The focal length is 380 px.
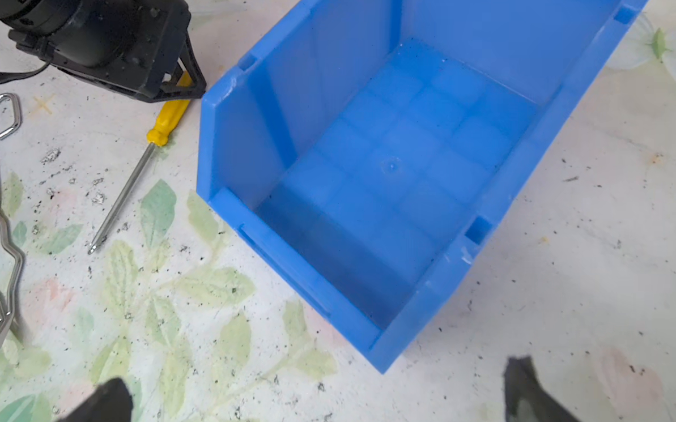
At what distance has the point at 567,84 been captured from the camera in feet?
0.604

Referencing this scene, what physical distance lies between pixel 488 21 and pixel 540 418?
266 mm

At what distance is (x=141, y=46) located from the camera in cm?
23.0

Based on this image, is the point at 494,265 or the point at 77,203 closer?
the point at 494,265

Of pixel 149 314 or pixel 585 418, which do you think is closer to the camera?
pixel 585 418

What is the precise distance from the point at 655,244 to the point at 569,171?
0.220 feet

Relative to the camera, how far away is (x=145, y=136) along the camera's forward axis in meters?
0.325

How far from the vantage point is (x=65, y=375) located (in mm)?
267

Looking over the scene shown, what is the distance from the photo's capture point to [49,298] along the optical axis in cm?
28.6

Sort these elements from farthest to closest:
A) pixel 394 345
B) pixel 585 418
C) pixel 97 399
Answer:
pixel 585 418 → pixel 394 345 → pixel 97 399

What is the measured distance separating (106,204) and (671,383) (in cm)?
40.8

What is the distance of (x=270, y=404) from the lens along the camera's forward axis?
0.254 meters

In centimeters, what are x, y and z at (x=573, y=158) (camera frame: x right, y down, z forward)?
(17.5, -3.8, 29.3)

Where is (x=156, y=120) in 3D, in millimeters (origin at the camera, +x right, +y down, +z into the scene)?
(-157, -73, 314)

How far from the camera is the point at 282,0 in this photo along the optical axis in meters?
0.365

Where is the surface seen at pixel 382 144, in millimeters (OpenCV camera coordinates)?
(35, -50, 304)

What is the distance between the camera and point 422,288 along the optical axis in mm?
162

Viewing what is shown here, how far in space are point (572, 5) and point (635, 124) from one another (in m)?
0.123

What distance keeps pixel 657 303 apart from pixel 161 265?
1.113 ft

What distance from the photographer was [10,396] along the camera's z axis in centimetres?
26.6

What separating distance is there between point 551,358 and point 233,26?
0.364 meters

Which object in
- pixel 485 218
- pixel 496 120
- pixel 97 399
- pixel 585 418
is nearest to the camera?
pixel 97 399

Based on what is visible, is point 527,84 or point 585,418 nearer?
point 585,418
